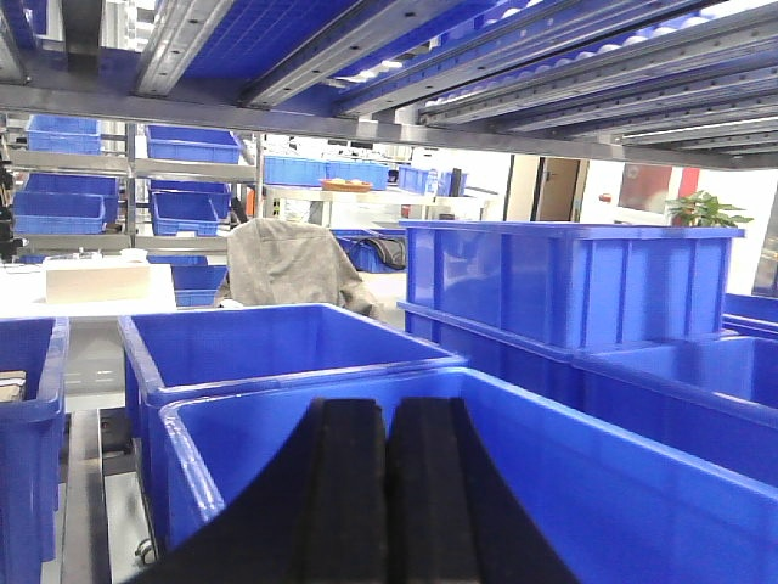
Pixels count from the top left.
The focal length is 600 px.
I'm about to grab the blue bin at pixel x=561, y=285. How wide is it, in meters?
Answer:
Just about 0.154 meters.
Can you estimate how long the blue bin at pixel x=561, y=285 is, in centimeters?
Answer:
Somewhere around 49.5 centimeters.
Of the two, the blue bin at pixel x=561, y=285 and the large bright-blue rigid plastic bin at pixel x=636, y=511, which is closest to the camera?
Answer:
The large bright-blue rigid plastic bin, it seems.
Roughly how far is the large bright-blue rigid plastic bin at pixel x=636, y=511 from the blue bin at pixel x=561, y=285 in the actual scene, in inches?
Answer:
Approximately 14.1 inches.
